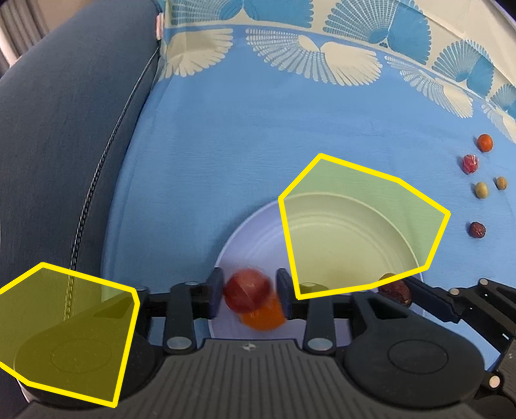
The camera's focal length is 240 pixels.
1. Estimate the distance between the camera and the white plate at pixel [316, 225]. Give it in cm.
21.6
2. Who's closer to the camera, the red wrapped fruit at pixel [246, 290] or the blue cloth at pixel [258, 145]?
red wrapped fruit
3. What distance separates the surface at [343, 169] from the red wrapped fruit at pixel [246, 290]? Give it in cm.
19.0
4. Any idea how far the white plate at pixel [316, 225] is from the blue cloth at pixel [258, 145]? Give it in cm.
11.6
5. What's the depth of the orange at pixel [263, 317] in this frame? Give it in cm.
17.0
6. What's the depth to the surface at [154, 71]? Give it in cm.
31.8
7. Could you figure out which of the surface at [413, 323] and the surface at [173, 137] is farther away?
surface at [173, 137]
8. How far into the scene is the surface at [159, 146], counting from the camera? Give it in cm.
25.5
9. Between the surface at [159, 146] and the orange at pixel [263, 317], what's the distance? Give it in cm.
21.2
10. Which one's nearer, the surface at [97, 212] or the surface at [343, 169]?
surface at [97, 212]
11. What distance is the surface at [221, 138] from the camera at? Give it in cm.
27.0
